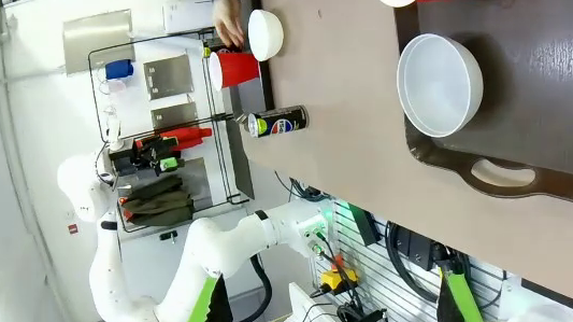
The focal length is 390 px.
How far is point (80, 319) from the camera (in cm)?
407.0
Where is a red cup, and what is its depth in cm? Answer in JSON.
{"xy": [231, 70], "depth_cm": 90.5}
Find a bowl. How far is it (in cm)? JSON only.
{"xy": [439, 73], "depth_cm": 44.8}
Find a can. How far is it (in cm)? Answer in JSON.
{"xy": [284, 120], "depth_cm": 78.0}
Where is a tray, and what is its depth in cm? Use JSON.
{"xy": [542, 32], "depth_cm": 32.0}
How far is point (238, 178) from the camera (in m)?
4.374
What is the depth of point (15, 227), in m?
3.087
